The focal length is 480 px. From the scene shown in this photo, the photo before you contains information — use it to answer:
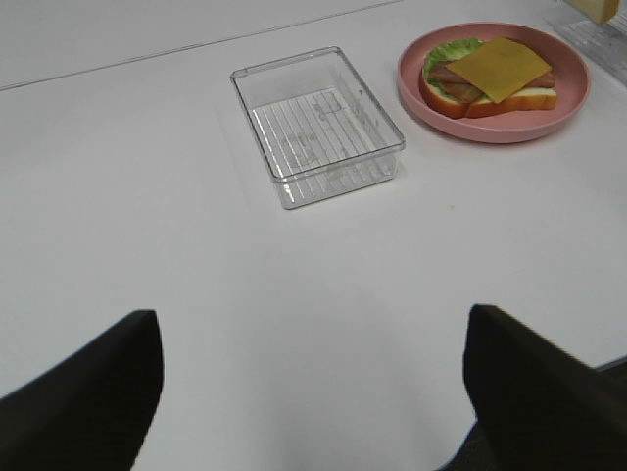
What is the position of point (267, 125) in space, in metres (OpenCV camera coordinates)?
(-0.051, -0.103, 0.562)

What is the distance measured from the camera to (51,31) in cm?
73.2

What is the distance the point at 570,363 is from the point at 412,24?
2.219 ft

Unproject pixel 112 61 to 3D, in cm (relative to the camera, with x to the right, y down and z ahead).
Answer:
(-27.4, -20.9, 66.9)

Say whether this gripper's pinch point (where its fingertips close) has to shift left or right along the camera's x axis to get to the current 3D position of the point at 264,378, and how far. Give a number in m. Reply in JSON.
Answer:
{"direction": "left", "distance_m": 0.036}

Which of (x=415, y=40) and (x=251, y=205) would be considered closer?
(x=251, y=205)

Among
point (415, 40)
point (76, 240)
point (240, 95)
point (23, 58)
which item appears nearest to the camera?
point (76, 240)

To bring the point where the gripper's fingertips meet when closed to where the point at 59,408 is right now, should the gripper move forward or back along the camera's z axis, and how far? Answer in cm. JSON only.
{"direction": "back", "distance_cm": 4.5}

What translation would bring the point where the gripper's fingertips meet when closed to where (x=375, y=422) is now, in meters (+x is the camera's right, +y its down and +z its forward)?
(0.045, 0.114, 0.219)

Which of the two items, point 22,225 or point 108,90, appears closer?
point 22,225

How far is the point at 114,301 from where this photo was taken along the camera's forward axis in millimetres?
417

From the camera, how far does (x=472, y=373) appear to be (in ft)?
0.382

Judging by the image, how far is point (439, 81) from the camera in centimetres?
54.9

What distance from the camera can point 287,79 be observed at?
577mm

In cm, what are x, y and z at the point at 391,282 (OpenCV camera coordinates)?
(6.8, 5.8, 41.4)

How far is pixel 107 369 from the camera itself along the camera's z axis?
0.091 m

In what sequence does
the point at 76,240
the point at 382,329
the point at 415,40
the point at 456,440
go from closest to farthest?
the point at 456,440 < the point at 382,329 < the point at 76,240 < the point at 415,40

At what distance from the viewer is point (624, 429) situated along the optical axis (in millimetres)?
68

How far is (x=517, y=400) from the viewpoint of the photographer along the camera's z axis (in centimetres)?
9.5

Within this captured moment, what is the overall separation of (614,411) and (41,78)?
2.425 ft

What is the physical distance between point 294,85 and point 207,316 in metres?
0.309

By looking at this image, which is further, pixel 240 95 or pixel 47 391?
pixel 240 95

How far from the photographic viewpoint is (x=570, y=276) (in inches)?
16.05

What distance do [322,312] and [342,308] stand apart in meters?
0.017

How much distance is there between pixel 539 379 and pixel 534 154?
46.8 centimetres

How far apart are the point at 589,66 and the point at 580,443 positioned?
0.641m

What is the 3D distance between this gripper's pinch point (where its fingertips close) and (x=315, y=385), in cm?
25.7
